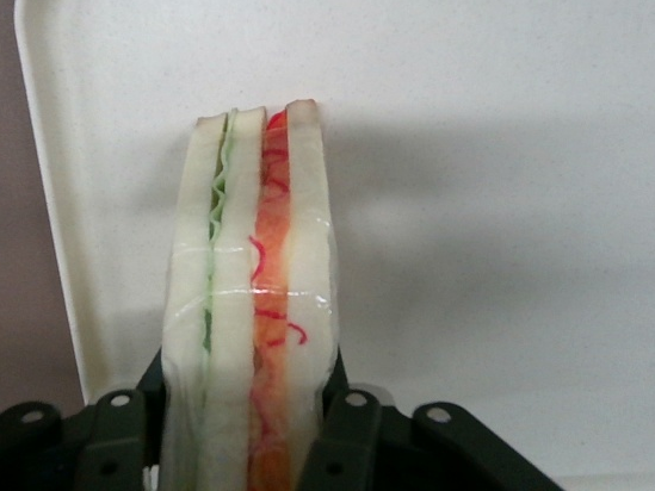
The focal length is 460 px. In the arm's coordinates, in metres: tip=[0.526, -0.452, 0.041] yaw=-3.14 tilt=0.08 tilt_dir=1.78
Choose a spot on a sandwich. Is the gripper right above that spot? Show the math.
Sandwich: pixel (252, 300)
Where the gripper would land: (258, 309)
Gap right in the image ≈ 0.002 m
Gap up in the image ≈ 0.037 m
Image right, in the arm's axes = (cos(yaw), sin(yaw)) = (cos(-3.14), sin(-3.14)) = (-1.000, -0.002)
Image up, in the arm's axes = (-sin(yaw), cos(yaw)) = (0.002, -1.000)
Move = gap right × image right + gap up × image up = 0.002 × (-1.000, -0.002) + 0.037 × (0.002, -1.000) = (-0.002, -0.037) m
Goal = tip + move = (0.526, -0.452) + (-0.002, -0.037) = (0.524, -0.489) m
Length of the move = √((-0.002)² + (-0.037)²) = 0.037 m
Lined up (within 0.02 m)? 0.037 ≥ 0.02, so no
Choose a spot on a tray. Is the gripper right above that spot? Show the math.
Tray: pixel (476, 98)
Where the gripper would land: (258, 309)
Gap right in the image ≈ 0.087 m
Gap up in the image ≈ 0.089 m
Image right, in the arm's axes = (cos(yaw), sin(yaw)) = (cos(-3.14), sin(-3.14)) = (-1.000, -0.002)
Image up, in the arm's axes = (-sin(yaw), cos(yaw)) = (0.002, -1.000)
Move = gap right × image right + gap up × image up = 0.087 × (-1.000, -0.002) + 0.089 × (0.002, -1.000) = (-0.087, -0.089) m
Goal = tip + move = (0.526, -0.452) + (-0.087, -0.089) = (0.439, -0.541) m
Length of the move = √((-0.087)² + (-0.089)²) = 0.124 m
Lined up (within 0.02 m)? 0.124 ≥ 0.02, so no
